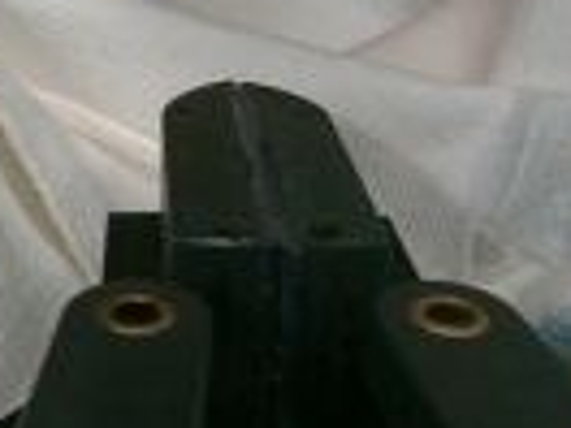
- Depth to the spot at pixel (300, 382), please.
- Roughly 84 mm.
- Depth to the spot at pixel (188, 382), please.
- Roughly 65 mm.
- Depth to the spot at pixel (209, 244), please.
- Roughly 80 mm.
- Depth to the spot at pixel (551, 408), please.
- Roughly 66 mm.
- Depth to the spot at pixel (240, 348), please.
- Roughly 83 mm.
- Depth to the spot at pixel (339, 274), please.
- Roughly 81 mm.
